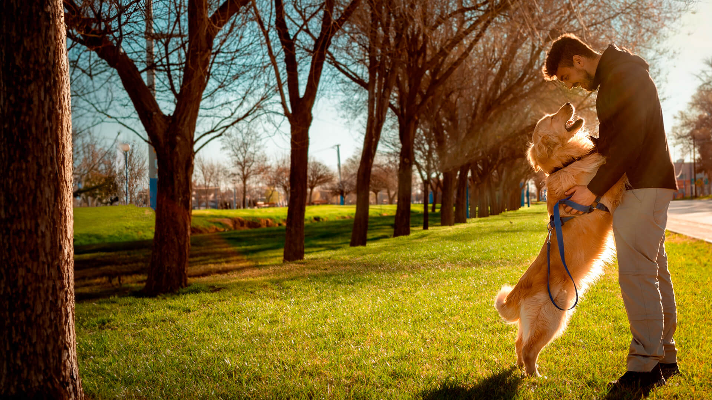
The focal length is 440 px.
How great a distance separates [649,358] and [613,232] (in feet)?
2.70

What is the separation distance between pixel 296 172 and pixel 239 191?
46340 millimetres

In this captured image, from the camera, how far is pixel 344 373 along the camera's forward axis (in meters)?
3.39

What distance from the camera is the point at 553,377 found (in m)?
3.15

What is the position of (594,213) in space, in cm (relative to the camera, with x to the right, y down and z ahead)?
(167, 10, 310)

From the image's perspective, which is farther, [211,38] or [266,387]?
[211,38]

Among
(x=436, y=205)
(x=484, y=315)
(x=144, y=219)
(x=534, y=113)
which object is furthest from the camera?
(x=436, y=205)

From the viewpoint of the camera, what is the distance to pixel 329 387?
10.2ft

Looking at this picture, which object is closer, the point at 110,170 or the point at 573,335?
the point at 573,335

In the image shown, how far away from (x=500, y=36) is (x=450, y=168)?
7.63 m

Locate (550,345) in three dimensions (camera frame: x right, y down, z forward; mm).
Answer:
(1706, 1274, 3863)

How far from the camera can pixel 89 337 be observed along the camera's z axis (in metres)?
4.86

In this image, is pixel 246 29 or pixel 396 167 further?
pixel 396 167

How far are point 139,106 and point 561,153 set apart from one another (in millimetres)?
6413

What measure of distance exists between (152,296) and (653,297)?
6.86 metres

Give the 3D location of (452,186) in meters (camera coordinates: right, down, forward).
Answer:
(5.25, -0.75, 23.91)

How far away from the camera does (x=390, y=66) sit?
15523 mm

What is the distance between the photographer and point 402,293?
628cm

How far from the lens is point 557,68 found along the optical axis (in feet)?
10.8

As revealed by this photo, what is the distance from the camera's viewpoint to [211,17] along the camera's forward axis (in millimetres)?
7602

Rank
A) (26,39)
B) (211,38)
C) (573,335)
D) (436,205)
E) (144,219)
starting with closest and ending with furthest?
(26,39) < (573,335) < (211,38) < (144,219) < (436,205)

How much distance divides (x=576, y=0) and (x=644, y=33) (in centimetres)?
645

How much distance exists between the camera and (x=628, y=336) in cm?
394
